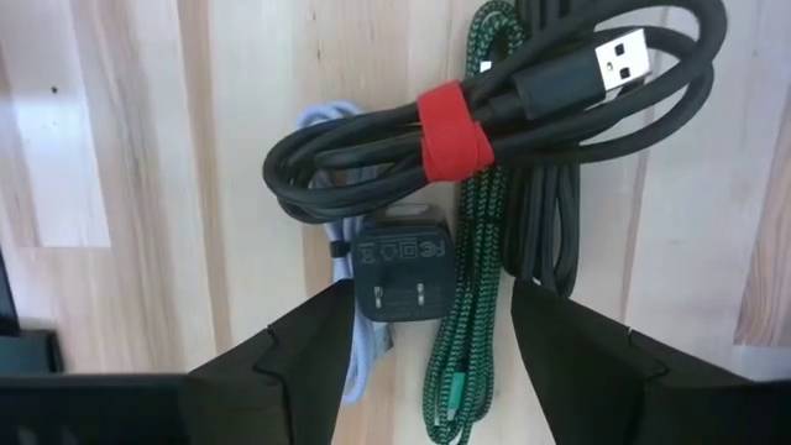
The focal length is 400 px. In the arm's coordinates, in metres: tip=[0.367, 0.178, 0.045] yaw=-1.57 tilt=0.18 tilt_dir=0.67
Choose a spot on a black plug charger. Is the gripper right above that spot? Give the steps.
Black plug charger: pixel (402, 267)
Going straight down, the gripper lands at: (436, 277)
Offset right in the image ~ -0.010 m
Offset up in the image ~ 0.003 m
Image right, in the arm's axes = (cos(yaw), sin(yaw)) = (cos(-1.57), sin(-1.57)) = (0.001, -1.000)
Image up, in the arm's axes = (-sin(yaw), cos(yaw)) = (1.000, 0.001)
Move = offset right * image right + offset up * image up = -0.010 * (0.001, -1.000) + 0.003 * (1.000, 0.001) = (0.003, 0.010) m
New position = tip + move = (0.367, 0.178) + (0.003, 0.010) = (0.370, 0.188) m
Length of the move = sqrt(0.003**2 + 0.010**2) = 0.010 m
Lined up (within 0.02 m)? 0.010 < 0.02, so yes
